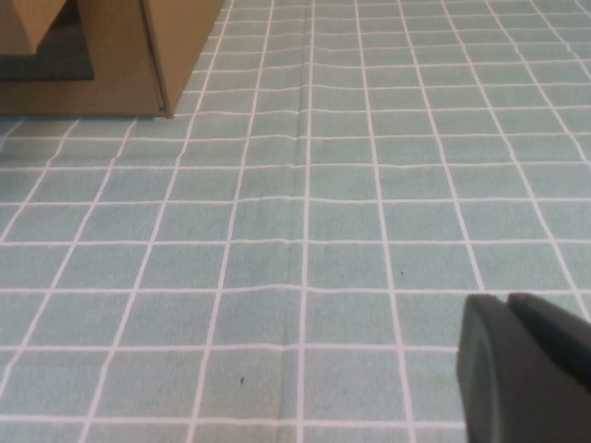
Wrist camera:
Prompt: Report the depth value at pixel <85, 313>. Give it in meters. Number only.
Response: 0.302

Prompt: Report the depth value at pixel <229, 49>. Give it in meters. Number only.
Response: 0.563

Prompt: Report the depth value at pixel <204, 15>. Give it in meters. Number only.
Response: 0.569

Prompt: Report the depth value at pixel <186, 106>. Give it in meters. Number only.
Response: 0.475

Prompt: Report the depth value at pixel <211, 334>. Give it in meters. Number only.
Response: 0.287

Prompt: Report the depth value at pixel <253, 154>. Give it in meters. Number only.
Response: 0.415

